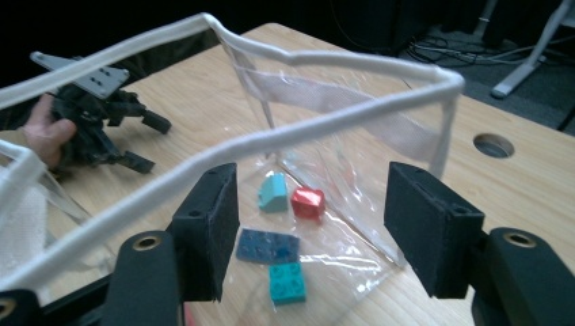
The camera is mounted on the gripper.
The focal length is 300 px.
How far back is the spot at pixel (274, 266) relative to the spot at pixel (38, 230), as seen by the camera? In inches, please. Around 3.3 inches
depth from camera for the spot at pixel (164, 249)
In inches, please. Around 2.5 inches
What is the depth separation between the spot at pixel (92, 45) and the spot at pixel (530, 61), the farther of the two? In inches, please. Around 15.7 inches
How much distance separates the camera from the spot at pixel (540, 219)? In inches, please. Around 12.5 inches
Is the spot at pixel (517, 203) more than 18 inches from where the picture was taken? (Y/N) N
In three-dimensional space, how far apart are the spot at pixel (530, 61) and the spot at pixel (274, 266)? In inches, please. Around 75.4 inches
